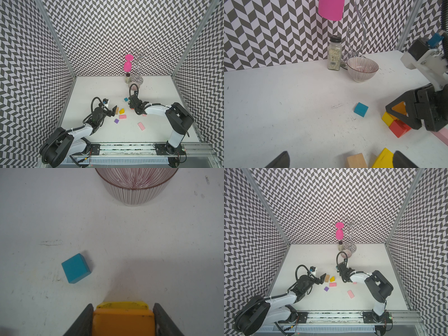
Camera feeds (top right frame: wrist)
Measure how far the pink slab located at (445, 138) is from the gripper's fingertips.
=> 29.7 centimetres
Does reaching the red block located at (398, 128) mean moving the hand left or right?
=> Right
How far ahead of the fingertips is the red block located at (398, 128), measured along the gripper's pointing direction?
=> 12.4 centimetres
